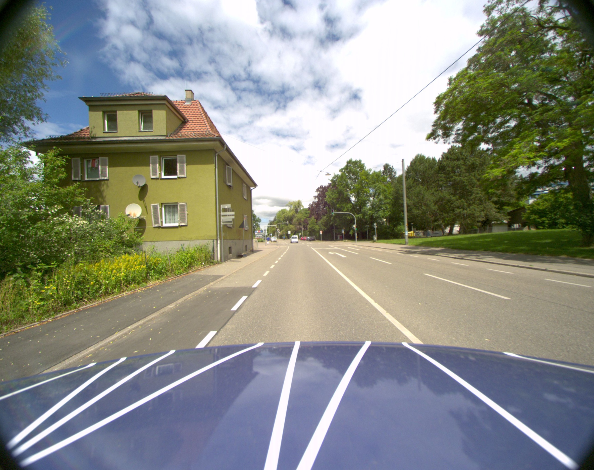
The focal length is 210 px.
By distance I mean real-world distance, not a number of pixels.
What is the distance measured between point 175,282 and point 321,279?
5457mm

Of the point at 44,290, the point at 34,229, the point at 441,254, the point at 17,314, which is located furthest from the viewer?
the point at 441,254

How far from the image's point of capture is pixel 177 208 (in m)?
11.7

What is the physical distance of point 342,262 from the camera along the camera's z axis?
1212cm

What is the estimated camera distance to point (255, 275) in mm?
9305

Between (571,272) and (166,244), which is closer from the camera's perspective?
(571,272)

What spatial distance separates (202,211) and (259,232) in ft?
146

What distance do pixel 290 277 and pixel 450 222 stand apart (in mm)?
36971

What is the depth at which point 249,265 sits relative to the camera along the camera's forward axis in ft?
40.0

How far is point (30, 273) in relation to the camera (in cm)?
515

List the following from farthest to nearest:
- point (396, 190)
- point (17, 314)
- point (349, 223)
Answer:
point (349, 223) → point (396, 190) → point (17, 314)

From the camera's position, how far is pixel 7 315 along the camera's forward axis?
3.70m

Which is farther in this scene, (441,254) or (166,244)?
(441,254)

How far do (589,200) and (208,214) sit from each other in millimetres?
20660

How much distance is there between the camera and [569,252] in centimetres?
1073

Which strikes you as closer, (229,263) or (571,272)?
(571,272)

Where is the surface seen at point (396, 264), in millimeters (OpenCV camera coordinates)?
(5119, 1428, 10859)

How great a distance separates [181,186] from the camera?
38.6 feet

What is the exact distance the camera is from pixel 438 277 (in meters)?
7.72

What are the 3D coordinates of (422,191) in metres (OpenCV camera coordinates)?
(21.40, -7.84, 35.99)

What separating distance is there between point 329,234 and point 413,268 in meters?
49.9

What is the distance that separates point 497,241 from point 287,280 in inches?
841

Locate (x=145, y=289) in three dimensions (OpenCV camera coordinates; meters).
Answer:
(-4.79, 1.63, 6.53)
